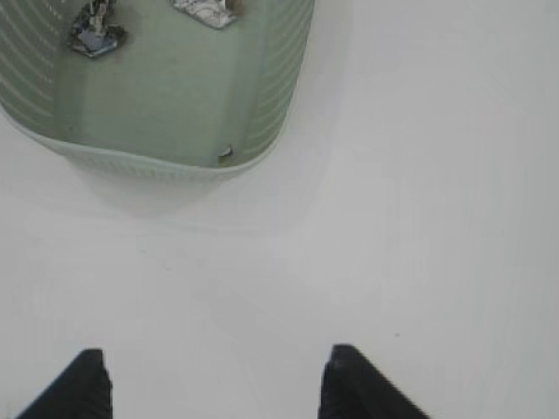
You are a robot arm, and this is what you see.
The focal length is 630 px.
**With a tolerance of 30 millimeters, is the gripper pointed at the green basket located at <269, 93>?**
Nope

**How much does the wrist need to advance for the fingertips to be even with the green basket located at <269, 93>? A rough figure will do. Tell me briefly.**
Still 289 millimeters.

